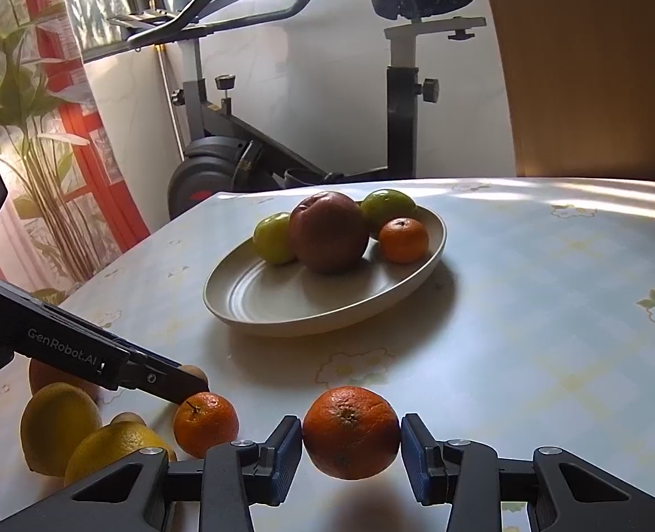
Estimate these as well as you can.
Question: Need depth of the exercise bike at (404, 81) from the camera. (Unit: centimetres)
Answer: Approximately 80.6 cm.

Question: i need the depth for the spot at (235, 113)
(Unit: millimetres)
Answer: Approximately 1370 mm.

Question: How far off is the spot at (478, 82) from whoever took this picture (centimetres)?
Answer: Approximately 99.1 cm.

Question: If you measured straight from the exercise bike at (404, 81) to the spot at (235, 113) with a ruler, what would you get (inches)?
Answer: Approximately 29.6 in.

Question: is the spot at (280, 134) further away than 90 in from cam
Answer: No.

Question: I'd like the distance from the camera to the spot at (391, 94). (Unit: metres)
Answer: Approximately 0.831 m.

